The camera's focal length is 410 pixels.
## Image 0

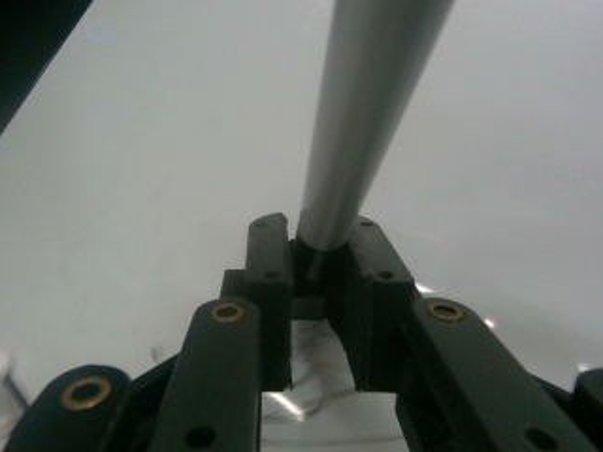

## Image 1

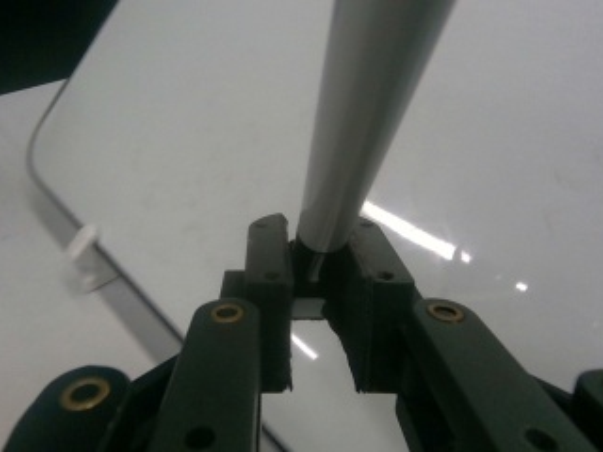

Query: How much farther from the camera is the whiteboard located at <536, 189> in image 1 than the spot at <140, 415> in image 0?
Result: 0.07 meters
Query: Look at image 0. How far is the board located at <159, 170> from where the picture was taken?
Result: 0.16 meters
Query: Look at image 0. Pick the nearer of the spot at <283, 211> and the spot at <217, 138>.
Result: The spot at <283, 211>
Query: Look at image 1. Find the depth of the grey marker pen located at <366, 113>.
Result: 0.05 meters
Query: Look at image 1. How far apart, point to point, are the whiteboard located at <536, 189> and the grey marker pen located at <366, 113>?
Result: 0.10 meters
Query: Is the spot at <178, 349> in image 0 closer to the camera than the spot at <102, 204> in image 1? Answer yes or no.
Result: Yes
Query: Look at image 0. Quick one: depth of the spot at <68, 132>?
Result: 0.19 meters
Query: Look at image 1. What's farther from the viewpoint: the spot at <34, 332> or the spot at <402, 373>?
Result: The spot at <34, 332>
